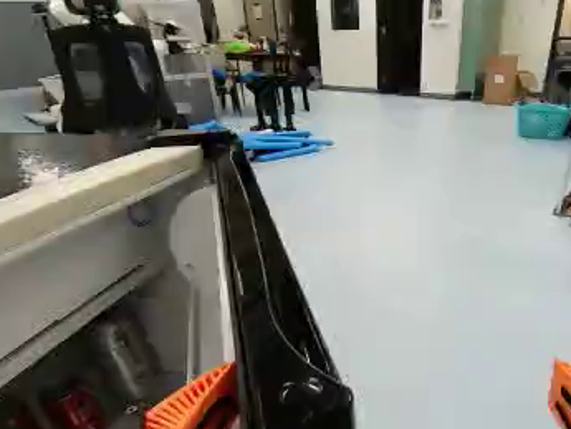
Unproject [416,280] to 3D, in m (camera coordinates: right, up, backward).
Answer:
(0.544, -0.273, -1.583)

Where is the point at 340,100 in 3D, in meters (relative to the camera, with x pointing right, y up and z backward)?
(0.946, 1.871, -6.957)

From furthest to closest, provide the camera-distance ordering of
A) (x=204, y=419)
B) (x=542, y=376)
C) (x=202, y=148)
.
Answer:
(x=542, y=376) > (x=202, y=148) > (x=204, y=419)

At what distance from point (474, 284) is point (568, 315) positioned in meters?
0.390

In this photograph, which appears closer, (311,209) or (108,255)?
(108,255)

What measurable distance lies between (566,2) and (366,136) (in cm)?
419.6

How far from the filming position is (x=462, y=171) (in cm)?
297.3

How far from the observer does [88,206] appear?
0.389 meters

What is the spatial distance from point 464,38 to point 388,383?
635.2cm

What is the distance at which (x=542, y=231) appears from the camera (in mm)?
1901

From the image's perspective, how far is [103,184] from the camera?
40.0cm

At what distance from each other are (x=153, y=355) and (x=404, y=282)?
1.115 metres

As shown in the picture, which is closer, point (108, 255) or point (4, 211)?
point (4, 211)

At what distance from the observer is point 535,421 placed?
33.09 inches

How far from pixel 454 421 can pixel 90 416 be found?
2.619 feet

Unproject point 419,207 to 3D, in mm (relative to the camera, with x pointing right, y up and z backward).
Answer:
(812, 52, -2349)

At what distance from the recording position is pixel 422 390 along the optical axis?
1.013 metres

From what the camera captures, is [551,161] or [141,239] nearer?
[141,239]

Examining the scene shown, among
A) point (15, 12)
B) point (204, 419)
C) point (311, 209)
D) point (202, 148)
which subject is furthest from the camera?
point (15, 12)

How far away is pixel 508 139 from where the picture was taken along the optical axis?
3847 millimetres

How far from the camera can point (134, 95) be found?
6.322 ft

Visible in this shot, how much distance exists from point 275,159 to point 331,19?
5.094 meters

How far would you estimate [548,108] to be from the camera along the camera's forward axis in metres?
3.647
